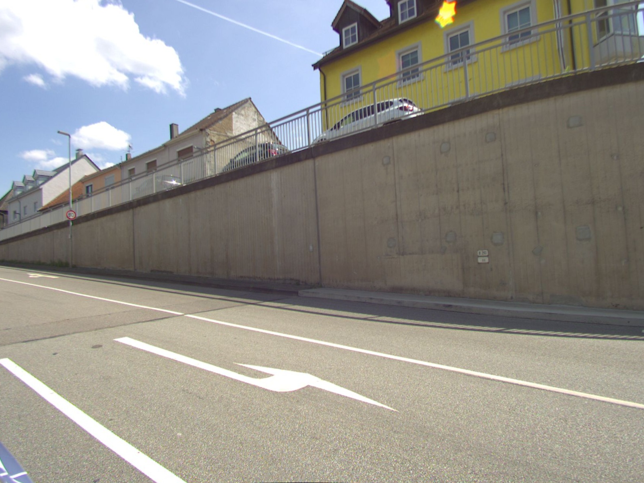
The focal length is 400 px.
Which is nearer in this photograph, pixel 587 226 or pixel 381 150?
pixel 587 226

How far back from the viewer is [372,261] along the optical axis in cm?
1101

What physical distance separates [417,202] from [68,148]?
23816 mm

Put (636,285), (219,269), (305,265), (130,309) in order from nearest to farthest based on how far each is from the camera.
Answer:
(636,285) < (130,309) < (305,265) < (219,269)

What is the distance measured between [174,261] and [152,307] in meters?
8.29

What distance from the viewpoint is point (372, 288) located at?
1100 centimetres

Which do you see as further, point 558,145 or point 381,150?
point 381,150

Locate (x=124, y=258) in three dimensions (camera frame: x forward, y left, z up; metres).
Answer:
(20.30, 10.20, -0.84)

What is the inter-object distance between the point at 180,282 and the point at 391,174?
894 centimetres

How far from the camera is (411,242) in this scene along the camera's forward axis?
10.3m

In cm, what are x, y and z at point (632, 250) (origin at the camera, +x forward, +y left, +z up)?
(801, -596, -17)

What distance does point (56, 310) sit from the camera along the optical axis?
9168mm

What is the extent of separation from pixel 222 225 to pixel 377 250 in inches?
268

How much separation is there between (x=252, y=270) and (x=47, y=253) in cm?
2223

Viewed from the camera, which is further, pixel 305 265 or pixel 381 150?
pixel 305 265

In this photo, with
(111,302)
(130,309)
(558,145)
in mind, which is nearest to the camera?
(558,145)

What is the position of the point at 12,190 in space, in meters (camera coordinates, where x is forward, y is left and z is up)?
(55.61, 44.36, 7.05)

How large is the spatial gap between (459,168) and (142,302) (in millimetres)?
8713

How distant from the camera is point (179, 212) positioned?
17048 millimetres

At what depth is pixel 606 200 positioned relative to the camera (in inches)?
323

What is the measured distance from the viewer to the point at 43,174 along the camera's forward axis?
50.6 metres

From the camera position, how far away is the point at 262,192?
45.1 ft

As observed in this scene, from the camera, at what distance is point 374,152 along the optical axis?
1102 cm
